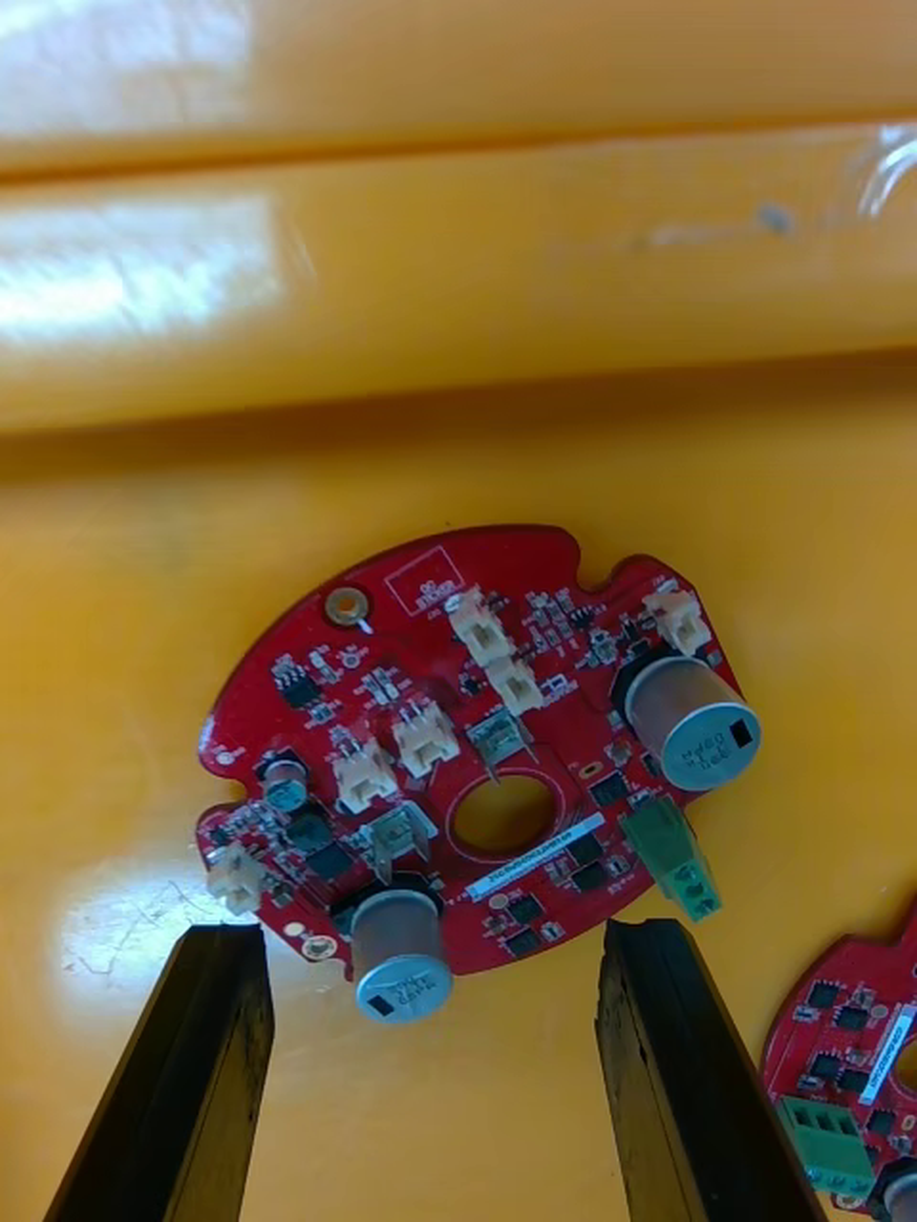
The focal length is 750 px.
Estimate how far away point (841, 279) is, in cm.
5.3
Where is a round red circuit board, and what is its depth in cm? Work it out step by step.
Pixel: (478, 764)
Endpoints: (201, 858), (729, 666)
Apparent span = √((729 - 201)² + (858 - 666)²) = 562 px
True span ≈ 9.4 cm
Depth = focal length · true span / apparent span = 750 · 9.4 / 562 = 12.5 cm
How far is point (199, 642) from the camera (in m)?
0.123
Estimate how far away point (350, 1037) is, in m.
0.152
